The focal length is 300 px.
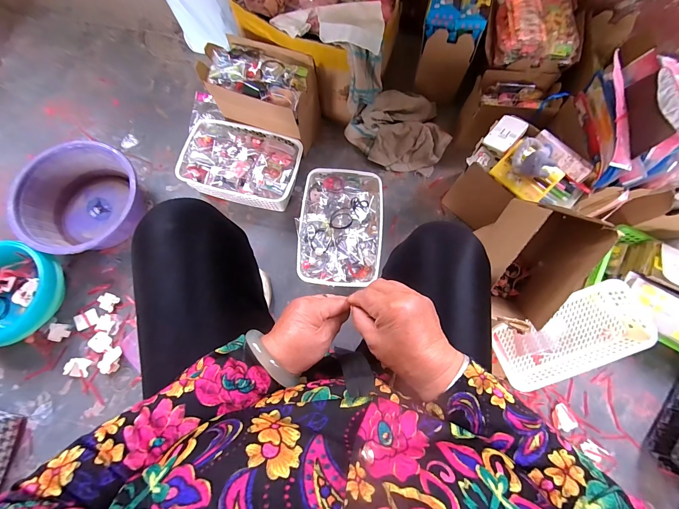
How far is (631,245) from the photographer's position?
0.802m

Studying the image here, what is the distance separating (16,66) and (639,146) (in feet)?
5.416

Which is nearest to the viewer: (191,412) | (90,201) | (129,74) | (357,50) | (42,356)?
(191,412)

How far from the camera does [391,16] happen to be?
700 mm

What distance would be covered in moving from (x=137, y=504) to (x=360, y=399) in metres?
0.149

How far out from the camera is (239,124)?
826 millimetres

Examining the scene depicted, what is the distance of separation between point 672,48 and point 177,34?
5.079 feet

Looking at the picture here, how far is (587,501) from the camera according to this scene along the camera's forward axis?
235 mm

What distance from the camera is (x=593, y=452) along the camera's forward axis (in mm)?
694

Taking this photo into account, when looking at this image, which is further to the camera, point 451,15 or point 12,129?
point 12,129

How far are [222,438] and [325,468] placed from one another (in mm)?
73

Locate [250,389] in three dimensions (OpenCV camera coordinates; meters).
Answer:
(-0.083, 0.126, 0.282)

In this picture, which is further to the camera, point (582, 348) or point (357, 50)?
point (357, 50)

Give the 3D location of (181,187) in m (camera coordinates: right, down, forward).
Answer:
(-0.456, -0.193, 0.867)

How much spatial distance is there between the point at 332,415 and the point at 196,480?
0.308 ft

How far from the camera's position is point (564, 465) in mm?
247

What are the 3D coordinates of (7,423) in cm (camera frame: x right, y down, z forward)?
(-74.6, 38.0, 67.7)

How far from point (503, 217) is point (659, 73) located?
1.241 feet

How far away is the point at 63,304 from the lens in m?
0.775

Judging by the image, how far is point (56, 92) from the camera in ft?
3.061

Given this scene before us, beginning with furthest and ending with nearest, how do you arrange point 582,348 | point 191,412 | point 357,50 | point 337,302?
point 357,50 > point 582,348 > point 337,302 > point 191,412

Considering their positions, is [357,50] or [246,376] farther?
[357,50]

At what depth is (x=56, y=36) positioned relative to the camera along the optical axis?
3.199 feet
